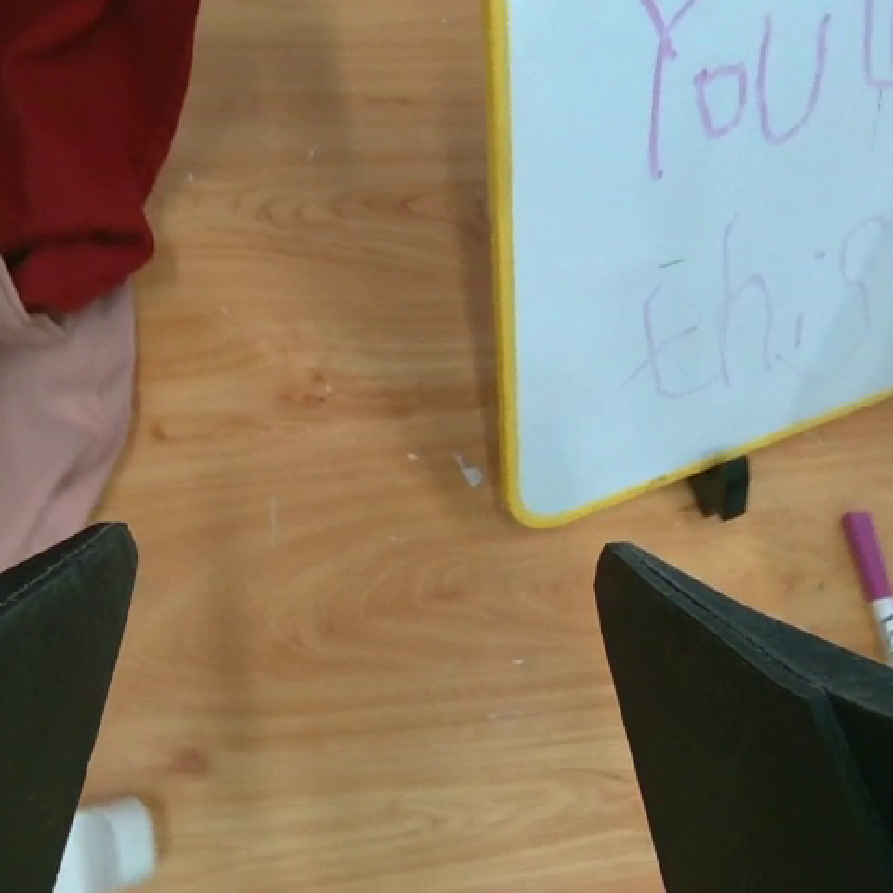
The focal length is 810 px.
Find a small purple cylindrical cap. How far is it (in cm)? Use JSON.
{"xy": [858, 521], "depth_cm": 38.3}
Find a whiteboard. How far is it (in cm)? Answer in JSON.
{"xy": [819, 181], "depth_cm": 29.6}
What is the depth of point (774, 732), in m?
0.084
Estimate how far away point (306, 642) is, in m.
0.342
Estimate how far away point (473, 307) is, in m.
0.404
